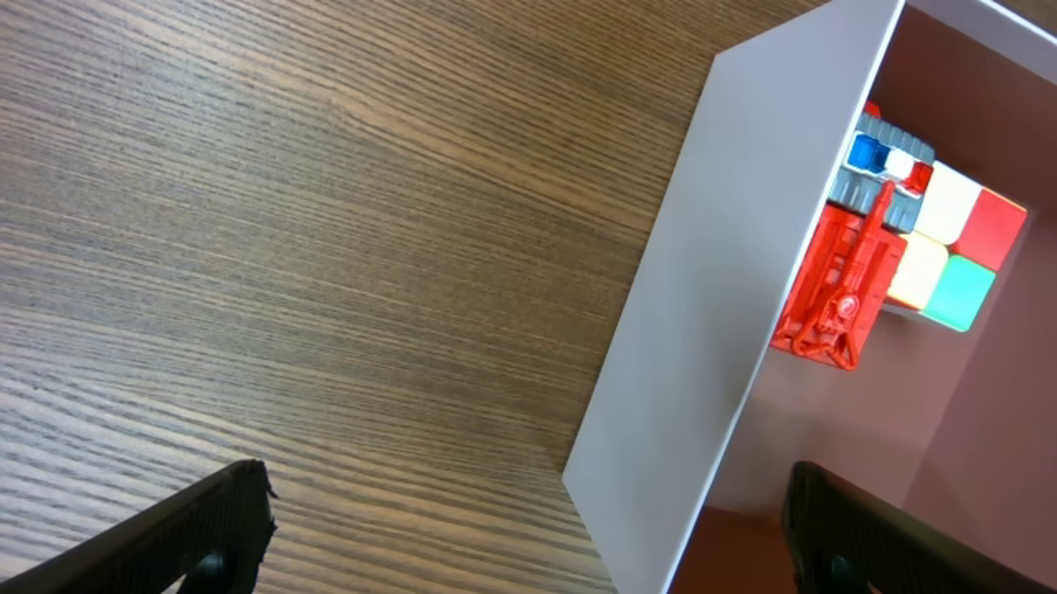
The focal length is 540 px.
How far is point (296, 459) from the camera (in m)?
0.216
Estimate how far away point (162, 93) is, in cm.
18.3
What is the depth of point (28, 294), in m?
0.187
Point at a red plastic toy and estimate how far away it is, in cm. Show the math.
Pixel: (853, 256)
Edge pixels: (812, 358), (879, 193)
Size in pixels = √((879 - 812)² + (358 - 193)²) = 178 px
True size ≈ 5.4 cm
Depth = focal length · true size / size in pixels = 540 · 5.4 / 178 = 16.4 cm
